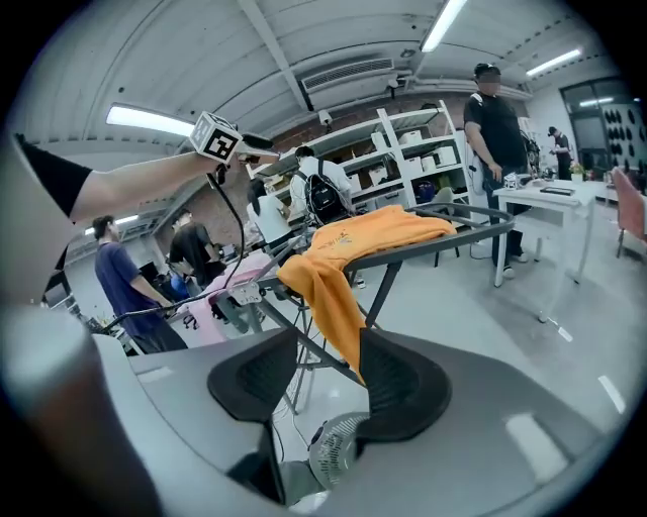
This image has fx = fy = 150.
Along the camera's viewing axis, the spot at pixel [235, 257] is 9 feet out.
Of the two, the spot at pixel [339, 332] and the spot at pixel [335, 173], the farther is the spot at pixel [335, 173].
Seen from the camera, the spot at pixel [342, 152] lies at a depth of 7 feet.
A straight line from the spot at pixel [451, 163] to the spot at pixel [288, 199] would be 8 feet long.
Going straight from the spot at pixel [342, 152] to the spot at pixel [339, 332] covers 9 feet.
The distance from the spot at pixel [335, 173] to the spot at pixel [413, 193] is 4 feet.
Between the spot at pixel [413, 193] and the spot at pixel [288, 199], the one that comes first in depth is the spot at pixel [413, 193].
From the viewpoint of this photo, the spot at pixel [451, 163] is 5 feet away.
